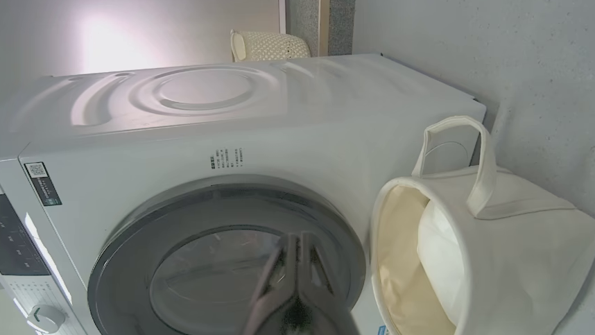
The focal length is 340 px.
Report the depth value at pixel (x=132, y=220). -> It's about 46.9 cm away.
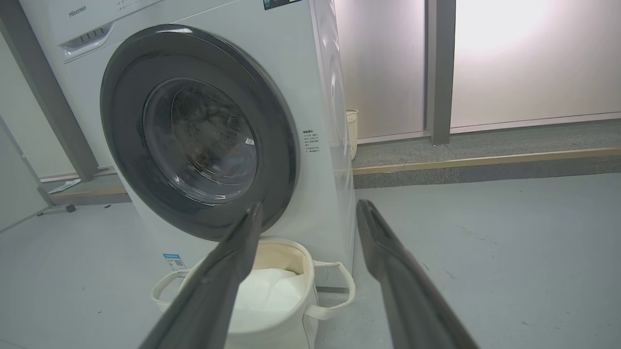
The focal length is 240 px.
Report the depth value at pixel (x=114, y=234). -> It's about 122.0 cm away.
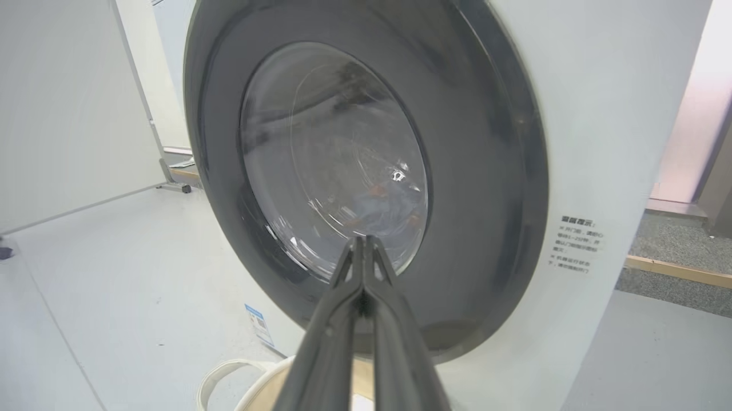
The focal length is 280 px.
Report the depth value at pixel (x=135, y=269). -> It's about 113.5 cm away.
